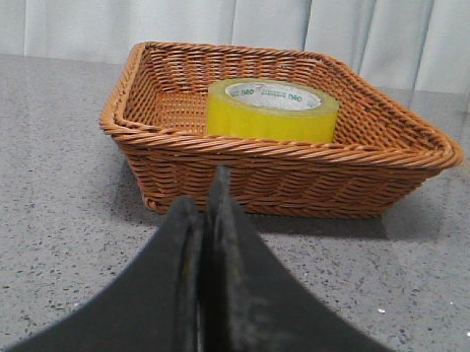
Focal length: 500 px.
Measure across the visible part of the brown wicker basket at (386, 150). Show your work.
True span ~ 24.0 cm
Edges: (100, 125), (445, 135)
Apparent span = sqrt((445 - 100)**2 + (135 - 125)**2) = 345 px
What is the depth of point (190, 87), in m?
0.611
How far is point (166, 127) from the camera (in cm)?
49.9
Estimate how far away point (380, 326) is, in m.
0.256
